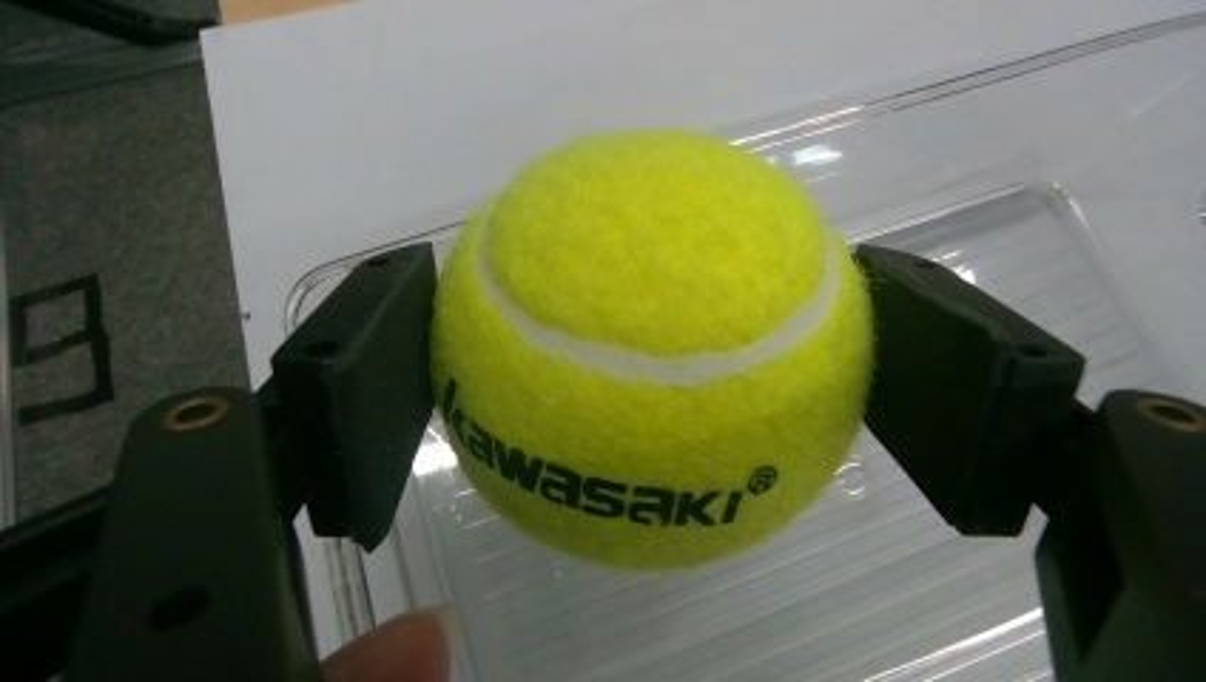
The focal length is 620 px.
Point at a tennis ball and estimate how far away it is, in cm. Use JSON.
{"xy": [649, 328], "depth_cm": 8.0}
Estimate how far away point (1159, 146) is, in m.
0.24
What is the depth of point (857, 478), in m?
0.19
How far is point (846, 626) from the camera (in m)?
0.18
